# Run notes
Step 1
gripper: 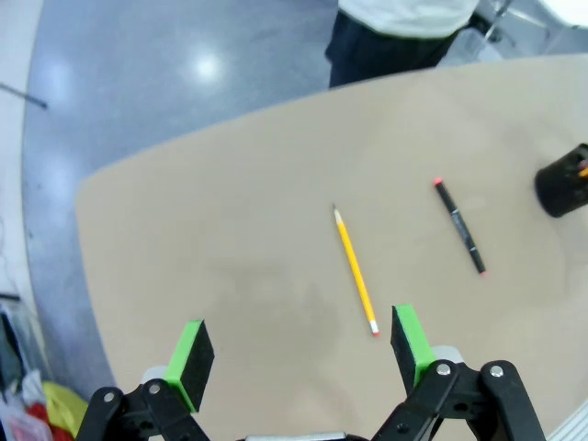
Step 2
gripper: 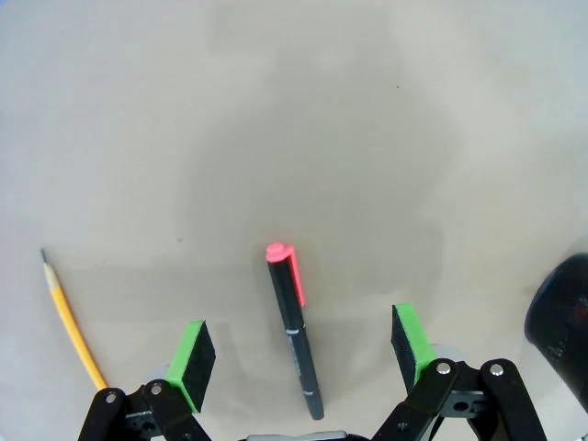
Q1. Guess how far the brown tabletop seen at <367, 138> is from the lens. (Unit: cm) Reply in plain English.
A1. Roughly 14.6 cm from the viewpoint.

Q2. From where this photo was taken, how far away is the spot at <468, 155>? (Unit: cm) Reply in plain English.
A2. Around 14.9 cm.

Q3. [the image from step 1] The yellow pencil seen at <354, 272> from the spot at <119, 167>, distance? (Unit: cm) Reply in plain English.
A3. Somewhere around 32.9 cm.

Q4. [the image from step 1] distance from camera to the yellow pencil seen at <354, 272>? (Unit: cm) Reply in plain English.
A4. The yellow pencil seen at <354, 272> sits about 36.9 cm away.

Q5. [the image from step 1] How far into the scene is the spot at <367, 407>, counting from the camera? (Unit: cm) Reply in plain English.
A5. That's 33.6 cm.

